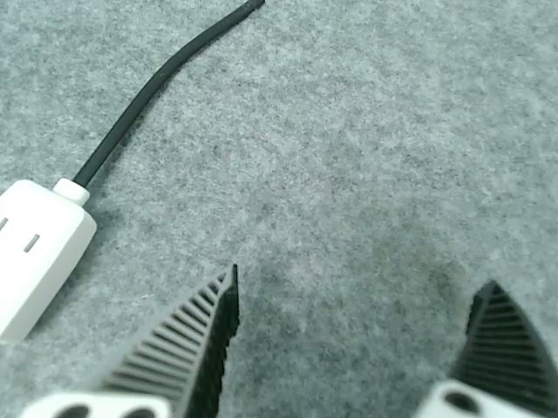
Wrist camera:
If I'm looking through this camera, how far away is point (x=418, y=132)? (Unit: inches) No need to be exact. about 7 in
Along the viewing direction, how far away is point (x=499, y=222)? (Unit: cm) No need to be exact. about 18 cm
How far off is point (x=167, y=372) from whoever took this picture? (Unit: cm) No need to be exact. about 8 cm
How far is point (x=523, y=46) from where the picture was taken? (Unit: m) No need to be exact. about 0.22 m
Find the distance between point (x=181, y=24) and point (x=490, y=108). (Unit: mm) about 159 mm
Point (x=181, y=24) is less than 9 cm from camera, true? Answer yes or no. no
